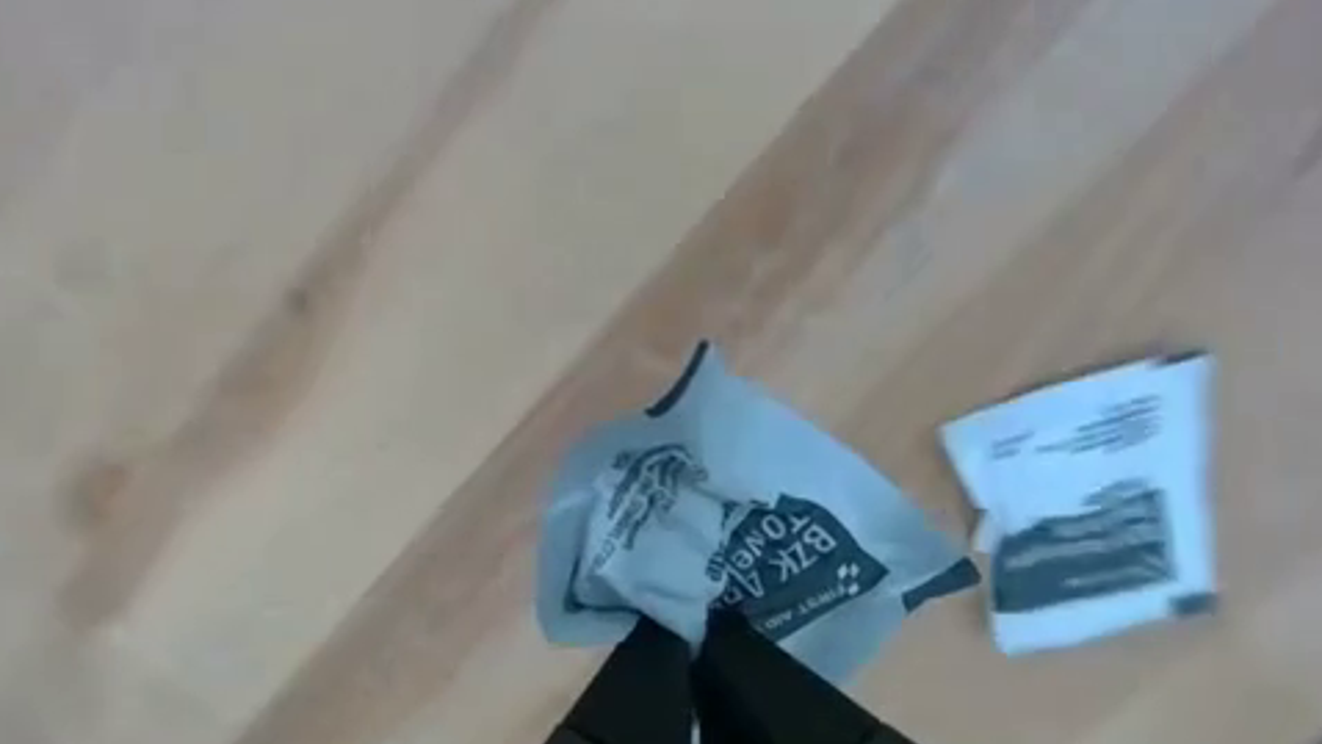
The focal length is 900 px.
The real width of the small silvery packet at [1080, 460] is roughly 0.044 meters.
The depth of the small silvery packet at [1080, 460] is 0.163 meters.
